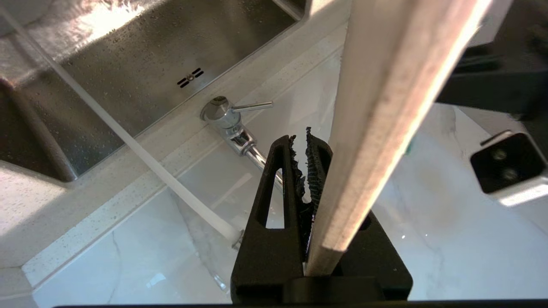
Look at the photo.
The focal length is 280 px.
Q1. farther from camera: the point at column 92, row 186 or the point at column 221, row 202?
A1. Of the point at column 92, row 186 and the point at column 221, row 202, the one sitting further away is the point at column 221, row 202.

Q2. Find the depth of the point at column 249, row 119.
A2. The camera's distance to the point at column 249, row 119 comes out to 579 mm.

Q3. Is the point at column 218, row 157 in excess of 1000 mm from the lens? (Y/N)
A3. N

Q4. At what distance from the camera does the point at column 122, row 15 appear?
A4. The depth of the point at column 122, row 15 is 492 mm.

